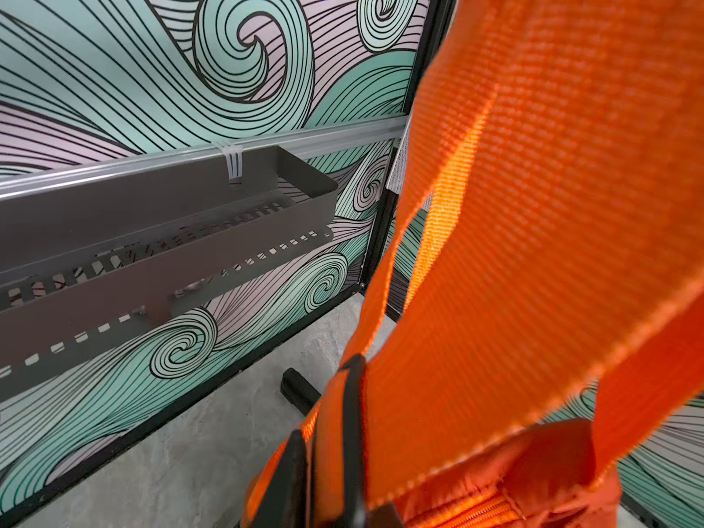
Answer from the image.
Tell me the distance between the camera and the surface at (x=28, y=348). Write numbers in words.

Sixteen centimetres

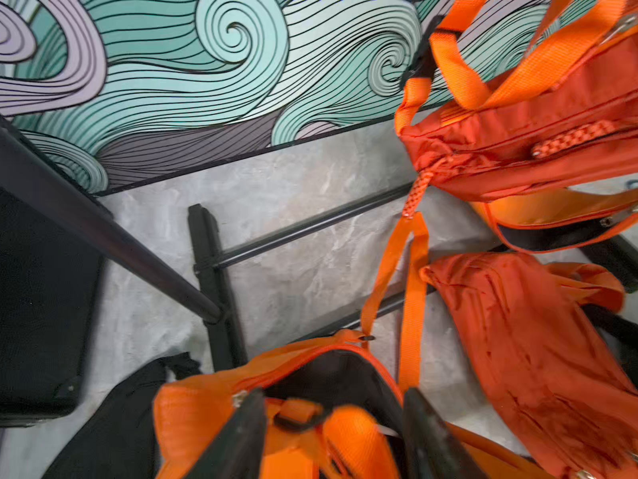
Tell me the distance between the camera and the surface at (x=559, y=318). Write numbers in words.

Thirty centimetres

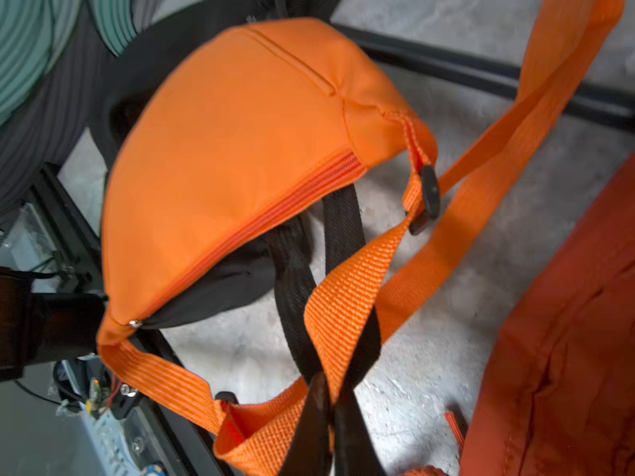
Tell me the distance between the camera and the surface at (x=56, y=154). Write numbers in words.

Forty-five centimetres

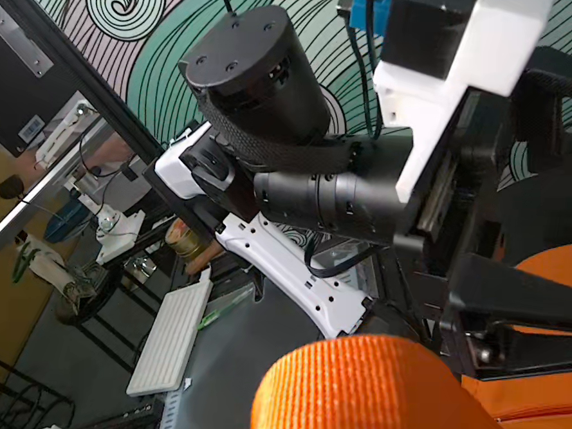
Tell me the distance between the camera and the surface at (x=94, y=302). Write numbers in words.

One hundred forty-two centimetres

